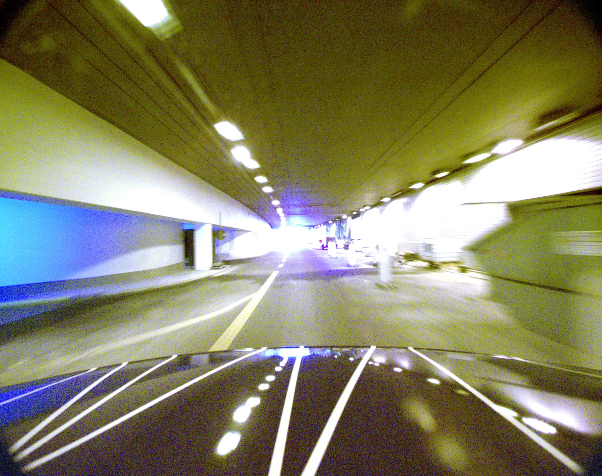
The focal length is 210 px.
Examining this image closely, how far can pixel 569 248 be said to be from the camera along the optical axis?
2.69 metres

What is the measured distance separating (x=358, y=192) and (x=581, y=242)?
1110cm

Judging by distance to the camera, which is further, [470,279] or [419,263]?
[419,263]

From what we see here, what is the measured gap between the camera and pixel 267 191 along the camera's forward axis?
11310 mm

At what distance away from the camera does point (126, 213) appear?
18.4 ft

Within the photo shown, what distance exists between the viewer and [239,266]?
13.7 meters

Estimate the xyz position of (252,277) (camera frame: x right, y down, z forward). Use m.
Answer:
(-2.24, 1.67, 9.48)

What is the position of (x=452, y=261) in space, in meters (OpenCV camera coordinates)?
(6.45, 0.89, 9.11)

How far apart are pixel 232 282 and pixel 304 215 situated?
63.0 ft

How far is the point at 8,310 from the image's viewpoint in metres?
5.67

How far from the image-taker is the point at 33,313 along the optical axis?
5.42 metres

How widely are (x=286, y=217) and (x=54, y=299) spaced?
23.1 meters

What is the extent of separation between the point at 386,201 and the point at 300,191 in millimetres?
8532

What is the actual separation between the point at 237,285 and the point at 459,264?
30.7 ft

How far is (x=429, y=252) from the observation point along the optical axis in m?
9.47

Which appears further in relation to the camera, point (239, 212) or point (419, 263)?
point (239, 212)

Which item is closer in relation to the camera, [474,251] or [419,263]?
[474,251]

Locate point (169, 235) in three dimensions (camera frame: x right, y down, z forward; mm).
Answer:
(-6172, -247, 9850)

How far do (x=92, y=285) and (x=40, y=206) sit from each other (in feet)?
14.9

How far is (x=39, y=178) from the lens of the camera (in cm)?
375

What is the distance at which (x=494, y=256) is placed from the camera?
377cm

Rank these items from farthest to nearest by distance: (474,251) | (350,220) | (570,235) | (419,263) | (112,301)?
(350,220) > (419,263) > (112,301) > (474,251) > (570,235)

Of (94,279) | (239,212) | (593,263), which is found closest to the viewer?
(593,263)
